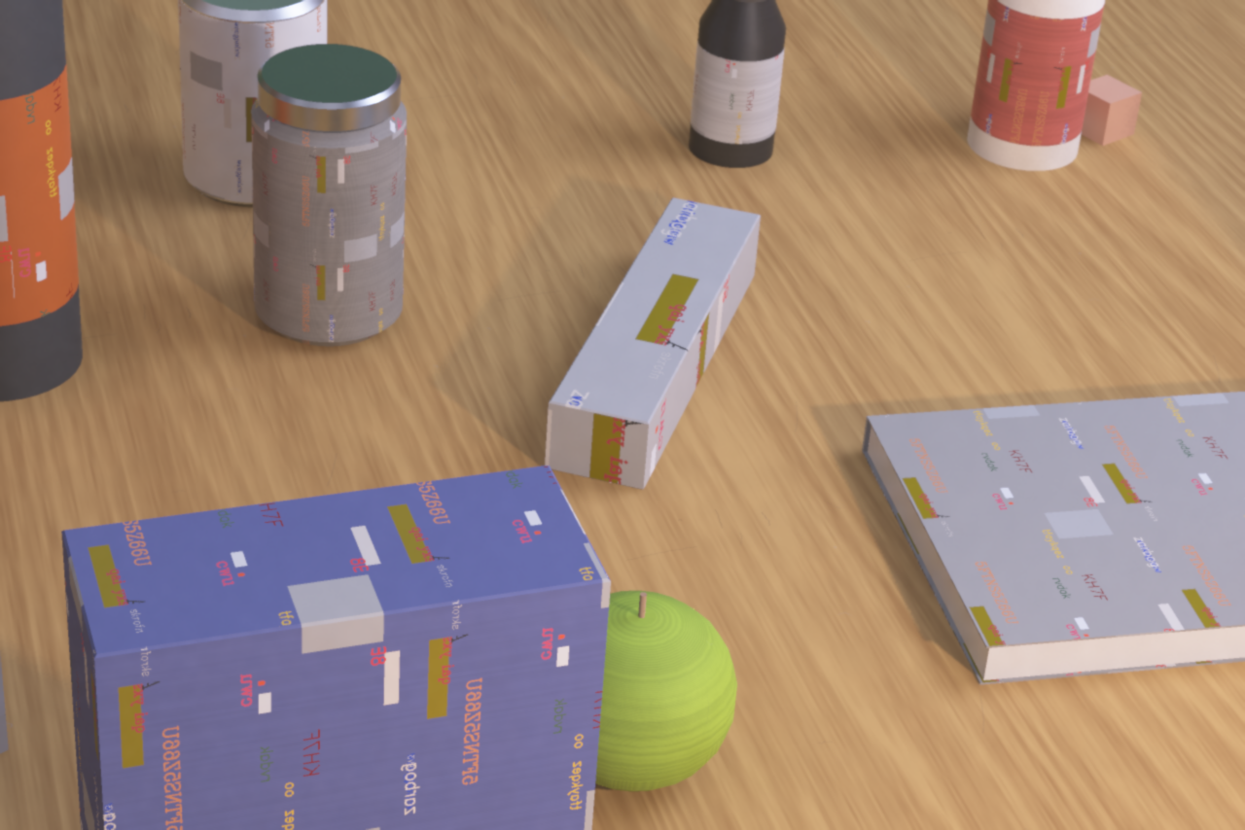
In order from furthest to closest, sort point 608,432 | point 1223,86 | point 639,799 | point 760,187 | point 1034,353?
point 1223,86, point 760,187, point 1034,353, point 608,432, point 639,799

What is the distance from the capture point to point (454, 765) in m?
0.79

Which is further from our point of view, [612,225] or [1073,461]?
[612,225]

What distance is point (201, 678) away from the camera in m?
0.74

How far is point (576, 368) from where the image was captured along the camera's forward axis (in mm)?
1172

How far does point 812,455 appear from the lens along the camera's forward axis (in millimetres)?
1191

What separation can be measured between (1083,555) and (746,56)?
1.290 feet

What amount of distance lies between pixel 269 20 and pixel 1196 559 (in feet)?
1.70

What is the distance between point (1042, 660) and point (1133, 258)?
36.5cm

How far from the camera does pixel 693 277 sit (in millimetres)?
1246

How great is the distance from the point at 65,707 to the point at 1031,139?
2.157ft

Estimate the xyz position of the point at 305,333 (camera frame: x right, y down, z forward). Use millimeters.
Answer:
(-148, -38, 1231)

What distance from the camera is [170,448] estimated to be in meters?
1.16

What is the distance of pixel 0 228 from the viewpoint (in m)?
1.14

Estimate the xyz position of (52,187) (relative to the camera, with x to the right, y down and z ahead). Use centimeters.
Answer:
(-24.9, -9.9, 114.5)

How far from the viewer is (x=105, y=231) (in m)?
1.32

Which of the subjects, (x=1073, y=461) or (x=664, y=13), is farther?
(x=664, y=13)

